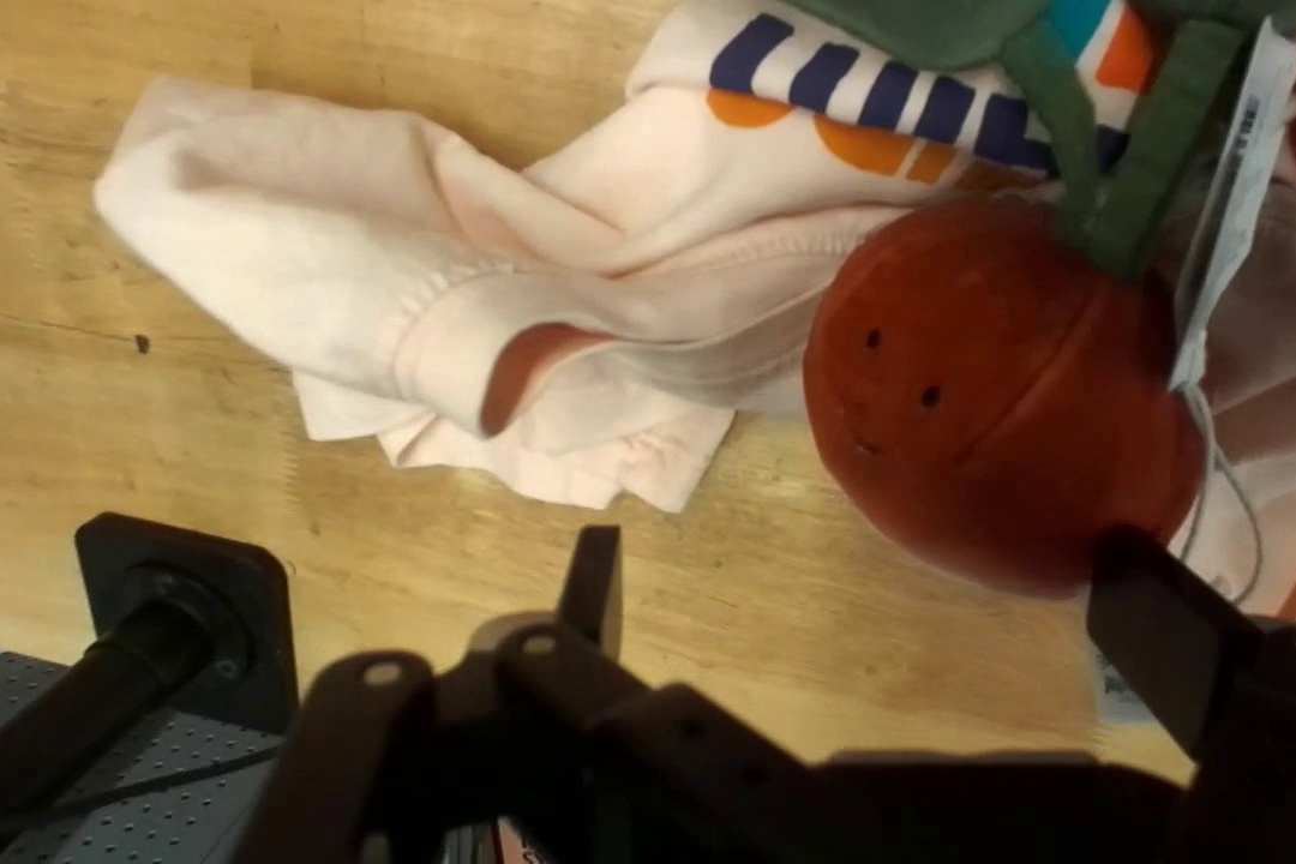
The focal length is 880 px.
From the camera, how far is the white tag at pixel [1236, 193]? A rough figure will do.

0.14 m.

How wide does the hand have to open to take the red-orange plush toy? A rough figure will do.

0.07 m.

Can you tell how far the red-orange plush toy is from the camera? A rough figure will do.

0.15 m.

